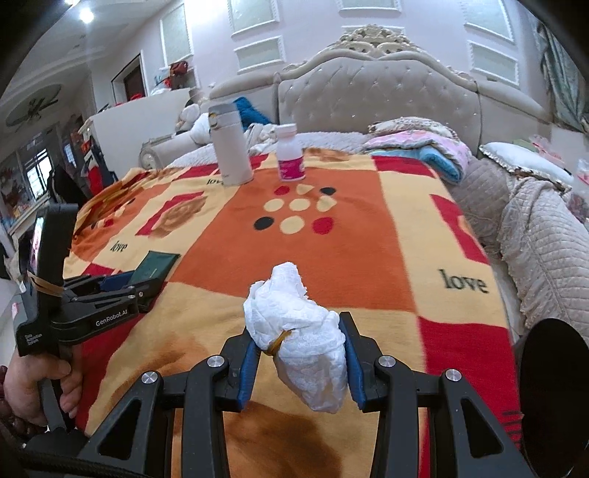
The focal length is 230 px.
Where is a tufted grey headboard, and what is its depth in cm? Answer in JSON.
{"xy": [379, 96], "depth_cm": 108.8}
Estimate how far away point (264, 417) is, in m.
0.117
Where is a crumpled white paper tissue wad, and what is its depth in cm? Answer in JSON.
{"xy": [302, 338], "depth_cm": 8.6}
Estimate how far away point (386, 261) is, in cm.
20.6
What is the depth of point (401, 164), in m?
0.431
